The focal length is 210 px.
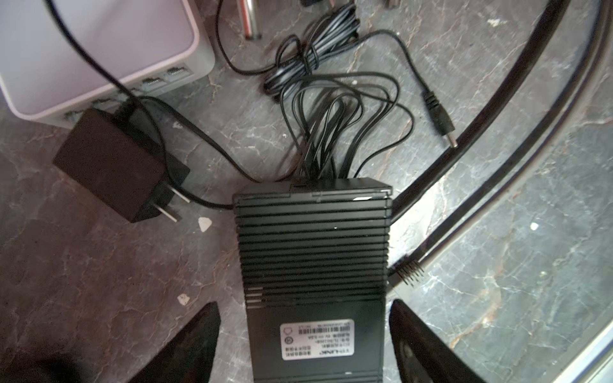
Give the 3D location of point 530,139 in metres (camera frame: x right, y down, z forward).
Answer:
(0.146, -0.030, 0.139)

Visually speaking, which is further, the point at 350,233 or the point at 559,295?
the point at 559,295

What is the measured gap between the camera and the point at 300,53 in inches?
4.77

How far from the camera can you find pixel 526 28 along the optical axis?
13.6 centimetres

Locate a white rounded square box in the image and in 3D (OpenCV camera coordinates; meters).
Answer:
(93,49), at (-0.107, -0.066, 0.109)

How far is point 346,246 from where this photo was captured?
0.096 metres

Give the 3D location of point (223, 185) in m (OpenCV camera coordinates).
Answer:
(-0.051, -0.003, 0.137)

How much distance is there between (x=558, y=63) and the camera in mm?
137

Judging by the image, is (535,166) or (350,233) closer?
(350,233)

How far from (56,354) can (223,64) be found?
205 millimetres

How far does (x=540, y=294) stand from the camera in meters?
0.145

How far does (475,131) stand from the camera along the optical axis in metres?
0.138

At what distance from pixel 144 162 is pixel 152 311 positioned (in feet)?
0.306

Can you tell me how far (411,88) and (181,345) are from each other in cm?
16.5

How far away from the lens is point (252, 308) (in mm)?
102

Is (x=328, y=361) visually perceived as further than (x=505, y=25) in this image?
No

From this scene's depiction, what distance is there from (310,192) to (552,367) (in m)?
0.211

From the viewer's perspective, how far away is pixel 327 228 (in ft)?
0.310
